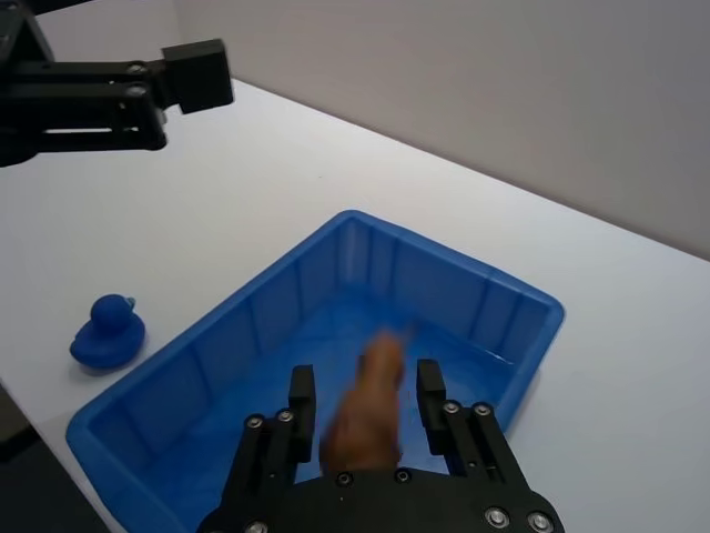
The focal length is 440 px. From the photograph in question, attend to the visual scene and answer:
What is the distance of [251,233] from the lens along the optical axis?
17.55 inches

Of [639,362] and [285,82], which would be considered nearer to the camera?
[639,362]

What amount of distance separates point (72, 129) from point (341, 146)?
0.470 m

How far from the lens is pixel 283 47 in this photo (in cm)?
63.6

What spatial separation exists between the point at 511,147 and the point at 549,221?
0.100m

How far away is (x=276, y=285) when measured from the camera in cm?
30.3

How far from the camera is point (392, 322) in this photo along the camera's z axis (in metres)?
0.358

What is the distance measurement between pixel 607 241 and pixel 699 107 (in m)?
0.139

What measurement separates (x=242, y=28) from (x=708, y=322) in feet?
2.287

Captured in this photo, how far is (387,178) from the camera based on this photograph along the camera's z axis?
524 mm

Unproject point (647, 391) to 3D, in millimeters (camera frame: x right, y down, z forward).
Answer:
(218, 92, 321)

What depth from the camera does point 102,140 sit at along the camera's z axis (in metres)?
0.132

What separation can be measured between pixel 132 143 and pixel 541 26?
0.429 metres

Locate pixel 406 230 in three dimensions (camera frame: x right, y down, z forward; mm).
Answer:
(41, -28, 335)

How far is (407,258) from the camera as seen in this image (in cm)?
33.5

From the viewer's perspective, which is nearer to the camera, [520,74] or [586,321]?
[586,321]

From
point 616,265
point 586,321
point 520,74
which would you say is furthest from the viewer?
point 520,74

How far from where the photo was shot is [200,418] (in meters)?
0.288

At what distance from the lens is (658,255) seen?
435 mm

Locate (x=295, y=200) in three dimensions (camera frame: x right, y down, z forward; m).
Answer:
(-0.063, -0.074, 0.488)

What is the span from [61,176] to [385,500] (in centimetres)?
55.5

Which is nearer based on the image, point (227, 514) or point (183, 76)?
point (227, 514)

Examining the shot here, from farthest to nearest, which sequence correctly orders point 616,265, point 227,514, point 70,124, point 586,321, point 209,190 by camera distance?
point 209,190
point 616,265
point 586,321
point 70,124
point 227,514
